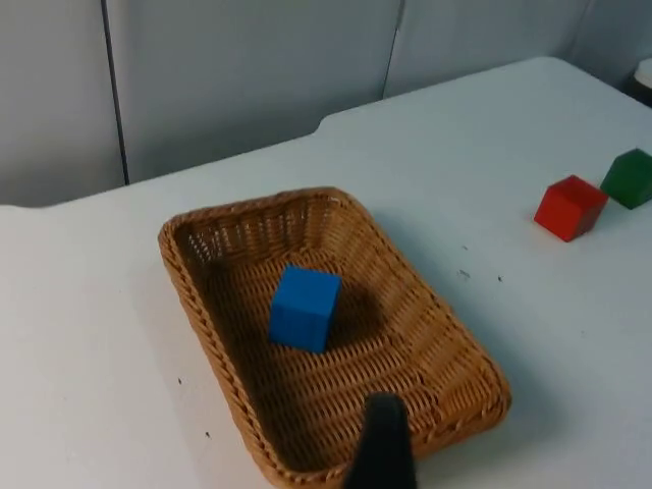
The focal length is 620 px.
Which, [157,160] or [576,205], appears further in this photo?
[157,160]

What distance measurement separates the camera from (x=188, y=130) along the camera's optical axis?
768mm

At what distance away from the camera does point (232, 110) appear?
788 millimetres

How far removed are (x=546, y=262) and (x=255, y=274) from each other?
0.316 metres

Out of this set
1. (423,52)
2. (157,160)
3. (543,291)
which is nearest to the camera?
(543,291)

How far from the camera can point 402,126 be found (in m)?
0.857

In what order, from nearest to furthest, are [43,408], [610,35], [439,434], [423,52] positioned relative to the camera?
[439,434] → [43,408] → [423,52] → [610,35]

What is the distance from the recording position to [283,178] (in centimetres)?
73.8

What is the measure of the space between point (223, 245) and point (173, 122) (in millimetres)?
232

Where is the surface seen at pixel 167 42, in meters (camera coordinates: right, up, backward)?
(-0.174, 0.230, -0.678)

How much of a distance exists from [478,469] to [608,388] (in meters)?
0.158

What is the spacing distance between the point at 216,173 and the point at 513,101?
0.483 meters

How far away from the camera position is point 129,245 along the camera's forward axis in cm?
62.5

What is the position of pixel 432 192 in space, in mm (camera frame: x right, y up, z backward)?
(124, 77, -751)

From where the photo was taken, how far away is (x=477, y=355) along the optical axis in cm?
47.9

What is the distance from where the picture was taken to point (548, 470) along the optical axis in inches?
19.32

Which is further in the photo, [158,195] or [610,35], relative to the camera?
[610,35]

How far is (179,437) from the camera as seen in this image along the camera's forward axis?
475mm

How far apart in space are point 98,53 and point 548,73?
0.713 m

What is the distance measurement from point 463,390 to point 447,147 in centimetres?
42.8

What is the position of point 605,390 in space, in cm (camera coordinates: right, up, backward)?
(24.3, -11.9, -55.6)

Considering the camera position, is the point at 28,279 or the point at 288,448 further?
the point at 28,279

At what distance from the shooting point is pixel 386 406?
10.9 cm
